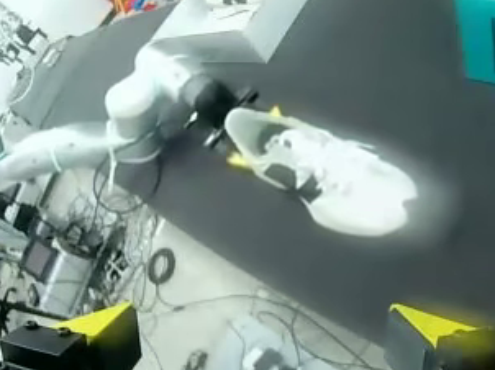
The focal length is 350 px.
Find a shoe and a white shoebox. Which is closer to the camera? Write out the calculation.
Shoe: pixel (356, 194), depth ≈ 39.4 cm
White shoebox: pixel (236, 33), depth ≈ 64.2 cm
Comparison: 39.4 < 64.2
Closer to the camera: shoe
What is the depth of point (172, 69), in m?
0.64
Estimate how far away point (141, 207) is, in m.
2.00
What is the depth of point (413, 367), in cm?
8.9
